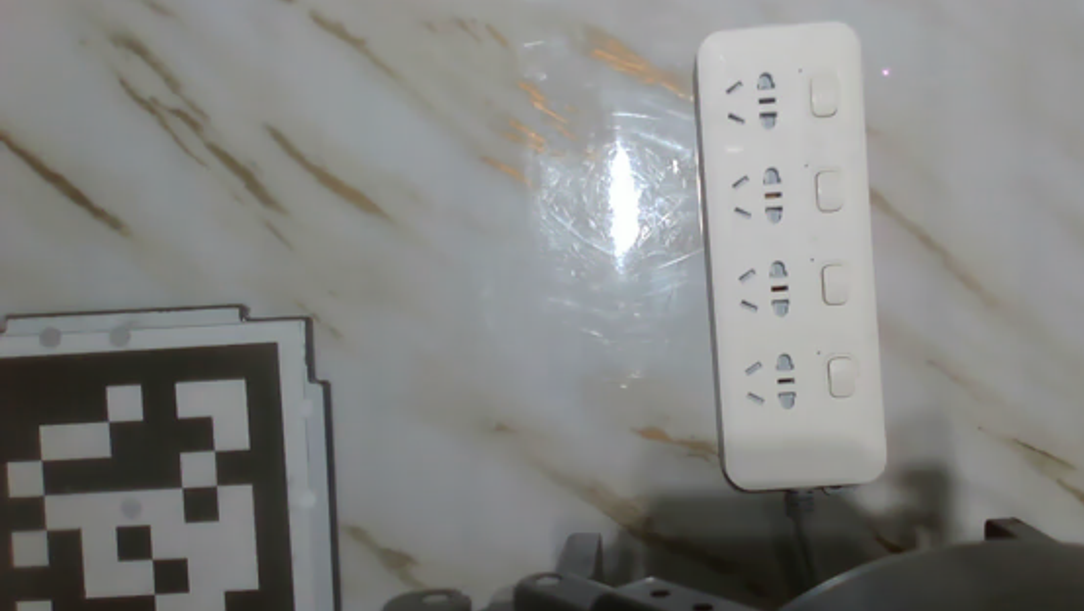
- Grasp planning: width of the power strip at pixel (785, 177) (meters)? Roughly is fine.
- Maybe 0.07 m.
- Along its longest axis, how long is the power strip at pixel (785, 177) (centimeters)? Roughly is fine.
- That's around 21 cm.
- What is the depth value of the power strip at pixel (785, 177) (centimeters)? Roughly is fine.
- About 40 cm from the camera.
